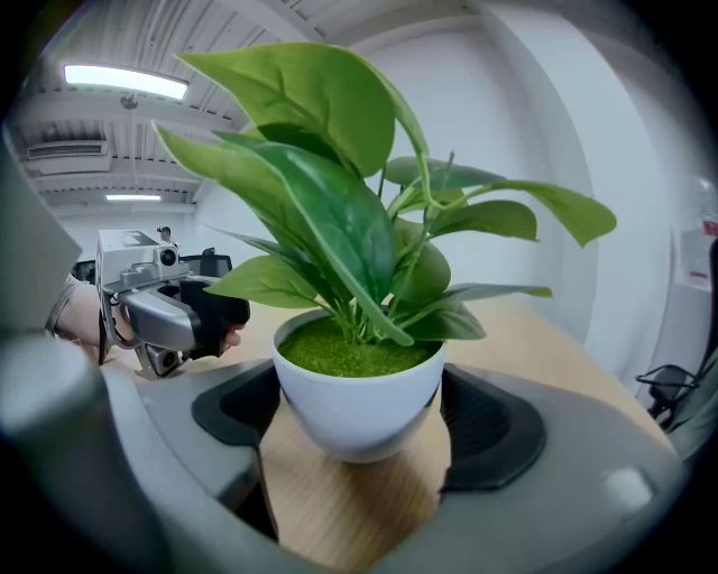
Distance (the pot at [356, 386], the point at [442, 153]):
990mm
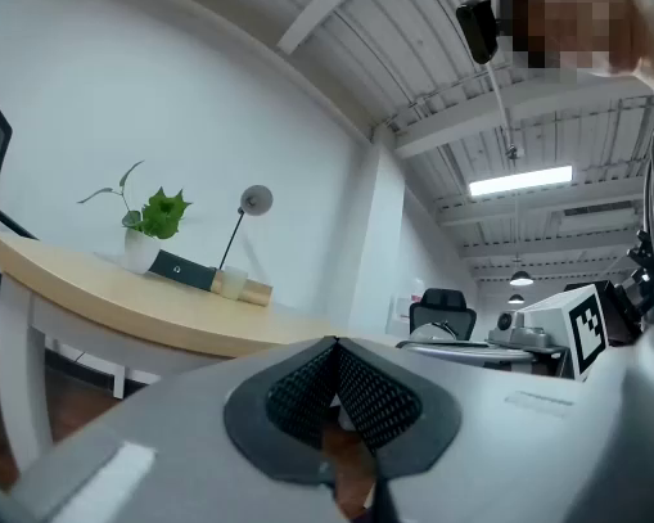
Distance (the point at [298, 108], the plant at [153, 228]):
1623mm
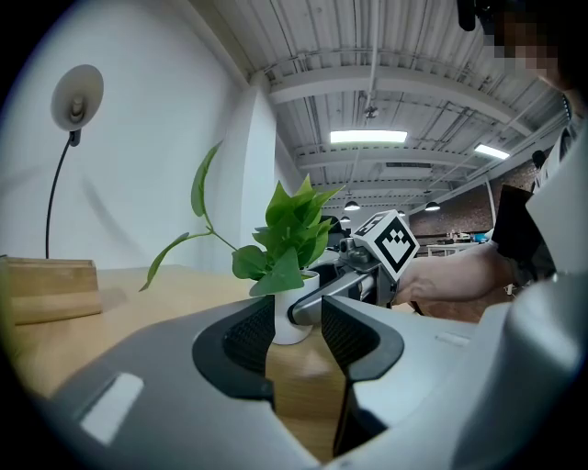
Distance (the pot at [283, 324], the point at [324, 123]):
2868mm
